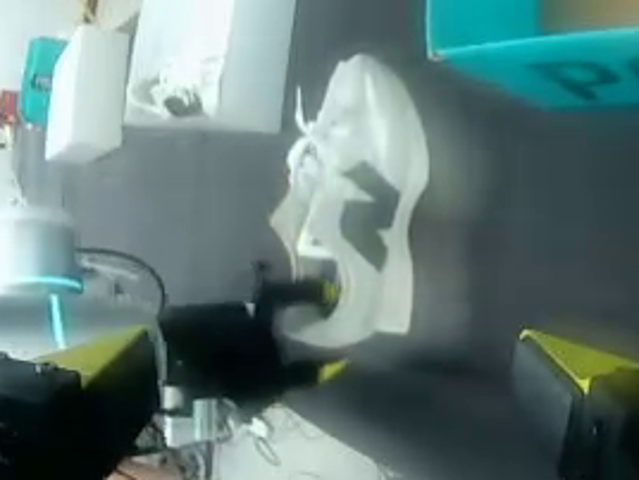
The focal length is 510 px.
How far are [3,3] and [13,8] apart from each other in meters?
0.106

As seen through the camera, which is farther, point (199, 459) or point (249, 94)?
point (199, 459)

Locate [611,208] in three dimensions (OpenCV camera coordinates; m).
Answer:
(0.220, -0.016, 0.336)

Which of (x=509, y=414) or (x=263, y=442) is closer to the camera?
(x=509, y=414)

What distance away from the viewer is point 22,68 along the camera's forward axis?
3694 mm

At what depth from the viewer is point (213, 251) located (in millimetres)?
802

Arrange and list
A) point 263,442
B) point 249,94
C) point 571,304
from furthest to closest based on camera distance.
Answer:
point 263,442, point 249,94, point 571,304

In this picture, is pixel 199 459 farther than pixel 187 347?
Yes

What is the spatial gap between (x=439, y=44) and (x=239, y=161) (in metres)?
0.496

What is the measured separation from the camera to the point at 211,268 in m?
0.807

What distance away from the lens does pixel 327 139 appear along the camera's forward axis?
453 mm

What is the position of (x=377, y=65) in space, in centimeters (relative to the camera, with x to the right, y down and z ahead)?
(5.6, -16.6, 46.1)

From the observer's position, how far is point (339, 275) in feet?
1.502

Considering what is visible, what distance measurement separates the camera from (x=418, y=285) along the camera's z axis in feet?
1.592

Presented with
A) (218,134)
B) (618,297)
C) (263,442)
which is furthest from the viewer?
(263,442)

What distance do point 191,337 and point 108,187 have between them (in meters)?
1.009

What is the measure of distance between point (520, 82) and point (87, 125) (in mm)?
1128

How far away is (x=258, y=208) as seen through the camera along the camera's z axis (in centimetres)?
69.6

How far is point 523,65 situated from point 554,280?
19.2 centimetres

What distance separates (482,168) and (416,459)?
30.7cm

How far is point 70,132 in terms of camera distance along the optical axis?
1131 millimetres

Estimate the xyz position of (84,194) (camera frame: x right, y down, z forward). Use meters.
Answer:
(-0.751, -0.121, 1.485)

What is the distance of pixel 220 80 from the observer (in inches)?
23.04
